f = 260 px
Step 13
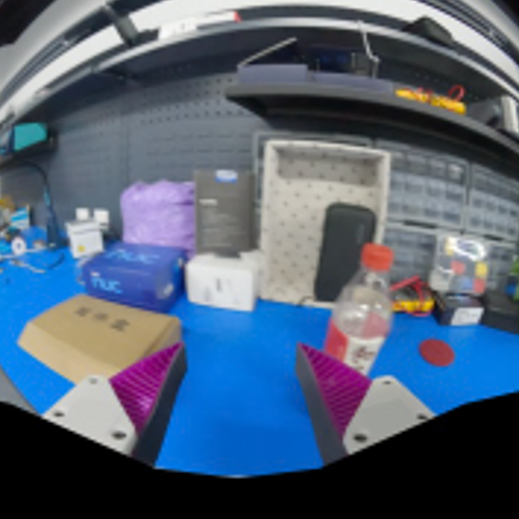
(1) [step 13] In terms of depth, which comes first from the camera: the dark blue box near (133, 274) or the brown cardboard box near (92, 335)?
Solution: The brown cardboard box
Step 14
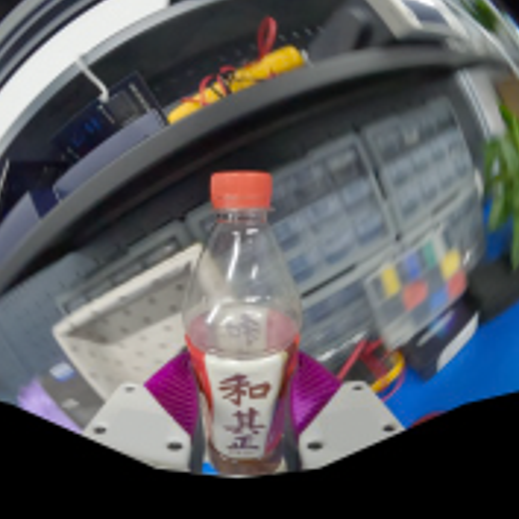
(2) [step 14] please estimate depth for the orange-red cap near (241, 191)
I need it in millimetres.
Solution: Approx. 97 millimeters
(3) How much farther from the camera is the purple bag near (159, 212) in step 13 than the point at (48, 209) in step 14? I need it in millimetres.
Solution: 339 millimeters
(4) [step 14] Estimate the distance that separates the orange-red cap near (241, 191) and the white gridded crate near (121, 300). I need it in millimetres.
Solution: Approx. 242 millimeters
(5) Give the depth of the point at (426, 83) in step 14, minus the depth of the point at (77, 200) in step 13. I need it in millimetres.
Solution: -512 millimeters
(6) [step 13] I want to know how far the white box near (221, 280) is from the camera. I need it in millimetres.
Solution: Approx. 527 millimeters
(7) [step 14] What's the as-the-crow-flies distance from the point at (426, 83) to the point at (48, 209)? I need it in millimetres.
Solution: Approx. 908 millimeters
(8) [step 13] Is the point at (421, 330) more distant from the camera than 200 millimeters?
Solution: Yes
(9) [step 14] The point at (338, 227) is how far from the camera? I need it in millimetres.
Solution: Approx. 360 millimeters
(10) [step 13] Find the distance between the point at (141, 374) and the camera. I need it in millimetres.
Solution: Approx. 105 millimeters
